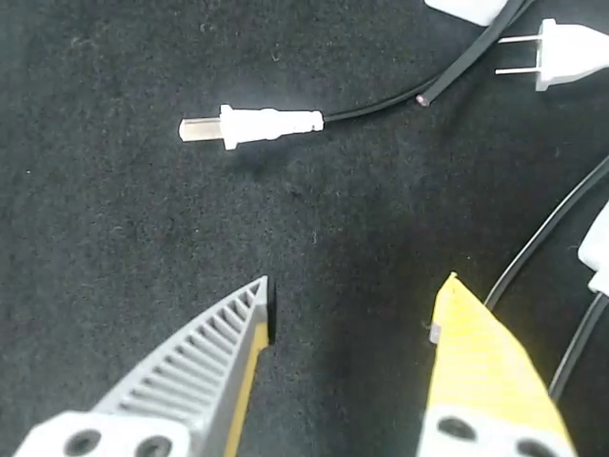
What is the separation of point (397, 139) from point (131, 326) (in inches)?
4.97

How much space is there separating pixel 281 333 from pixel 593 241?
0.390ft

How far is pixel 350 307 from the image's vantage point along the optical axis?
6.45 inches

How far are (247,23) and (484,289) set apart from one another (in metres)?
0.142

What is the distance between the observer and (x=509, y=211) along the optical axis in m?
0.165

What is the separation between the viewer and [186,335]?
99mm

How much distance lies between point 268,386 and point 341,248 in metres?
0.058

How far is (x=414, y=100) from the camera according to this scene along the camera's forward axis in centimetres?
17.2

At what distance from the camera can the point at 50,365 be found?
0.168m

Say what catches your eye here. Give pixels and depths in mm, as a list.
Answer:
- white two-prong plug (252, 124): 164 mm

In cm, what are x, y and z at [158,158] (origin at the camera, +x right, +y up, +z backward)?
(-5.5, 2.6, -17.5)

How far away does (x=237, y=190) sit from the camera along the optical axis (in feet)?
0.564

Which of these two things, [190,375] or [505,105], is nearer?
[190,375]

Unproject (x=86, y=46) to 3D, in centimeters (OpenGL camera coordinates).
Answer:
(-8.8, 7.4, -18.3)

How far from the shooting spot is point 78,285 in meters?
0.171

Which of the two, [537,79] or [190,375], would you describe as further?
[537,79]

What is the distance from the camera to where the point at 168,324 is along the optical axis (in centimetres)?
16.7

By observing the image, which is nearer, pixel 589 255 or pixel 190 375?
pixel 190 375
